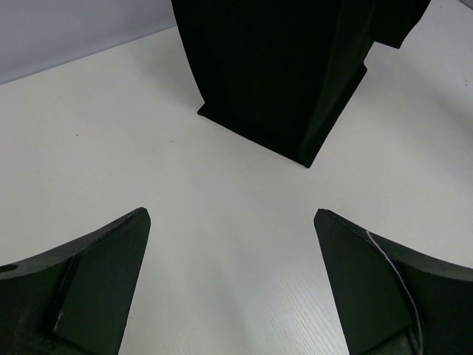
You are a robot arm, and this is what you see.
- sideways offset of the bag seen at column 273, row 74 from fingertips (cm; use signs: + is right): 4.2
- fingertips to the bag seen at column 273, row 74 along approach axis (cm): 22.1
